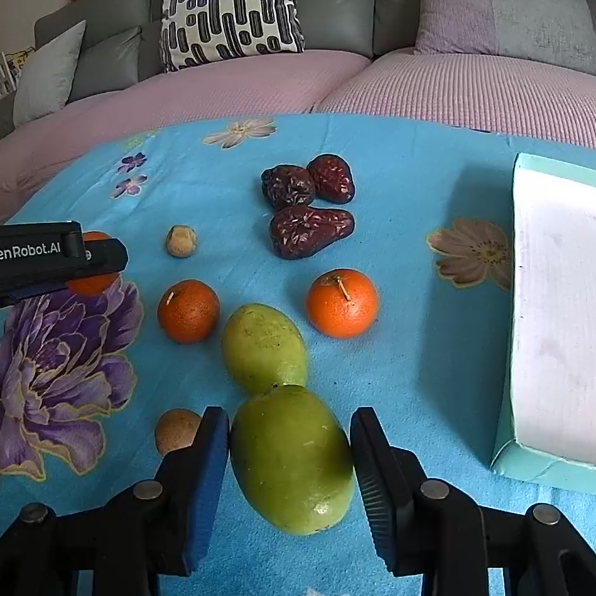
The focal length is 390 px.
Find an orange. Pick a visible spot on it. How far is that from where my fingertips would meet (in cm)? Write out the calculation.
Where the fingertips would meet: pixel (288, 425), depth ≈ 12.9 cm
Orange: pixel (341, 304), depth ≈ 17.8 cm
Forward = object depth - fingertip depth = 17.8 - 12.9 = 4.9 cm
Right of the fingertips ≈ 2.5 cm
Down from the fingertips ≈ -4.3 cm
Straight-line distance = sqrt(forward^2 + right^2 + down^2) = sqrt(4.9^2 + 2.5^2 + (-4.3)^2) = 7.0 cm
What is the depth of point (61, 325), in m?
0.239
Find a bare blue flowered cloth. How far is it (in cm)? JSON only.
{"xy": [69, 381], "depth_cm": 20.6}
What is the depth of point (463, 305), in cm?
19.0
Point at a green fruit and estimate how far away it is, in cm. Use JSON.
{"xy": [292, 463], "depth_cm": 10.5}
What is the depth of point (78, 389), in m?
0.201
